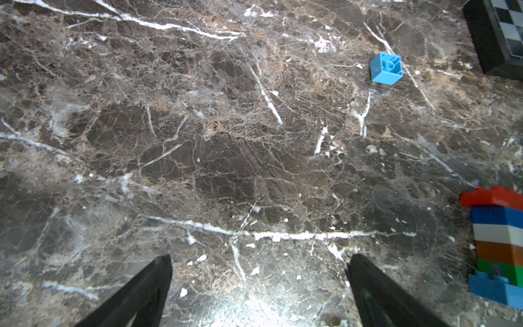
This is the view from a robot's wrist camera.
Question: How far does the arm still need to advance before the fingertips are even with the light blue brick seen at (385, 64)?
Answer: Around 21.9 cm to go.

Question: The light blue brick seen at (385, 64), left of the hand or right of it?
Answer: Looks like right.

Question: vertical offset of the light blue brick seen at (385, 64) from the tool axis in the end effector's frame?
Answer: Go 8.3 cm up.

